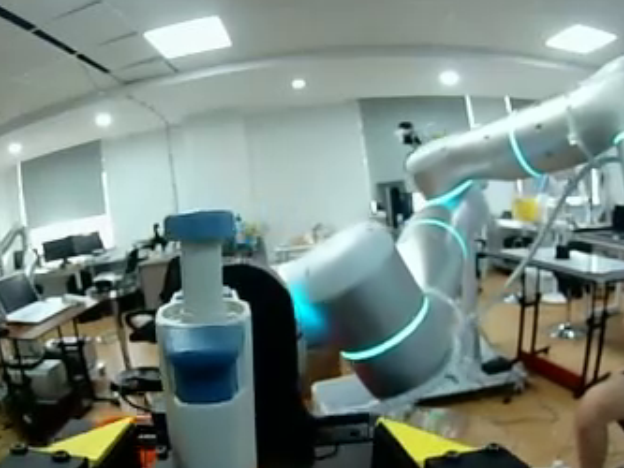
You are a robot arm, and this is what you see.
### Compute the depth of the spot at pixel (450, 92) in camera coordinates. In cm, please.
It's about 522.0 centimeters away.

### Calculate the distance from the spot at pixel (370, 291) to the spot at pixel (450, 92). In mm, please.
About 5667 millimeters, straight-line.

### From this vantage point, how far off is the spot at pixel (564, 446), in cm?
I'd estimate 140.5 centimeters.

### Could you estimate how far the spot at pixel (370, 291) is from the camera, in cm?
It's about 33.1 centimeters away.

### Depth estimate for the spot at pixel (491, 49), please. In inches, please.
The spot at pixel (491, 49) sits about 142.0 inches away.

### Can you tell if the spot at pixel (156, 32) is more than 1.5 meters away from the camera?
Yes.

